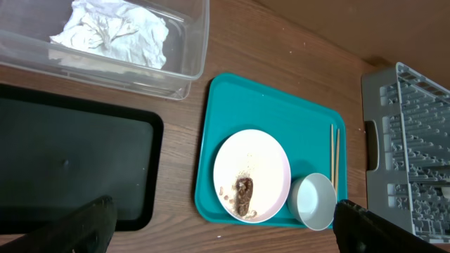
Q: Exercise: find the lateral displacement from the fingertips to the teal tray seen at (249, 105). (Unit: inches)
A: Close to 2.1 inches to the right.
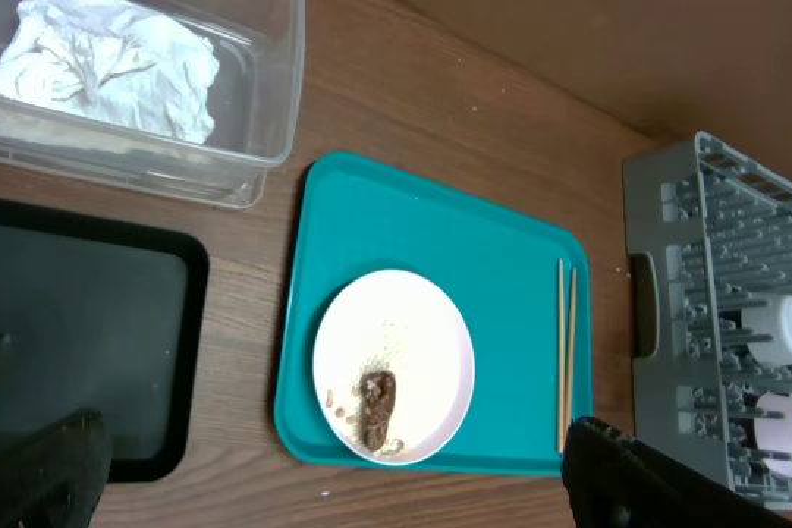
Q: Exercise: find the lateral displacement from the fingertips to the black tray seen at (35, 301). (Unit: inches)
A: Close to 9.0 inches to the left.
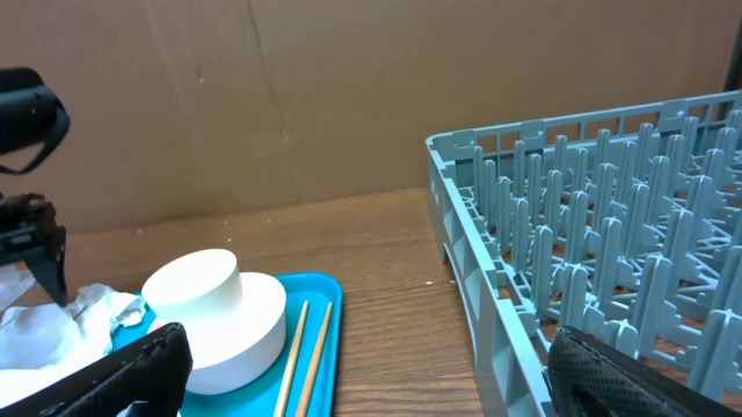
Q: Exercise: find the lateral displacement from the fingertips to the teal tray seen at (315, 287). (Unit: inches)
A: Close to 2.3 inches to the left.
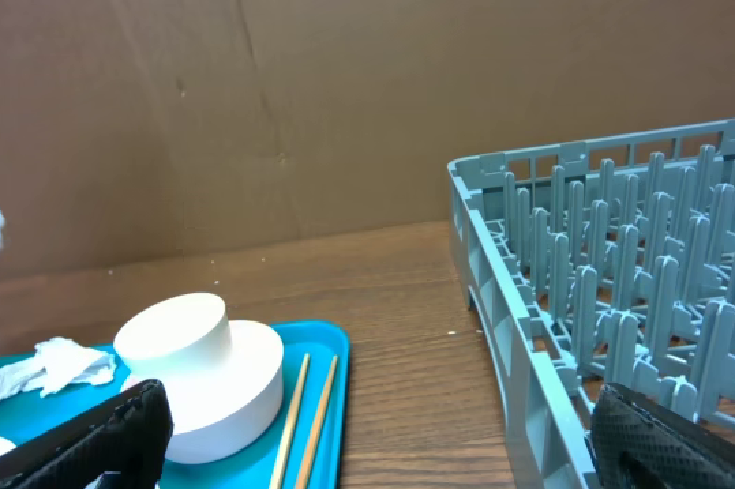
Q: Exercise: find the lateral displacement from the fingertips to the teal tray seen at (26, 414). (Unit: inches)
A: Close to 12.3 inches to the left.
